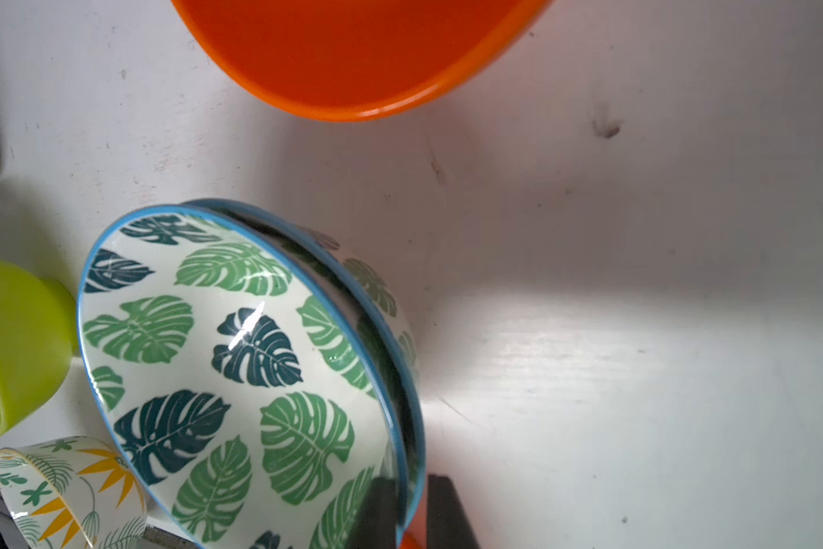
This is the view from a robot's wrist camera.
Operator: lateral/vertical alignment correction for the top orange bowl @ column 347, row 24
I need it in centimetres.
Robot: 1.7 to the left; 9.7 up
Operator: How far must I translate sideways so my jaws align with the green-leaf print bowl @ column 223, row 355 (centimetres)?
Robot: 7.6 to the left
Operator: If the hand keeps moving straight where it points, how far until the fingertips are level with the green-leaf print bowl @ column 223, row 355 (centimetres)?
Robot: 6.6
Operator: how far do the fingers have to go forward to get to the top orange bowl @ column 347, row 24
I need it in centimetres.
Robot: 5.9
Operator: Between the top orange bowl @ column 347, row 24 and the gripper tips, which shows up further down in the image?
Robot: the gripper tips
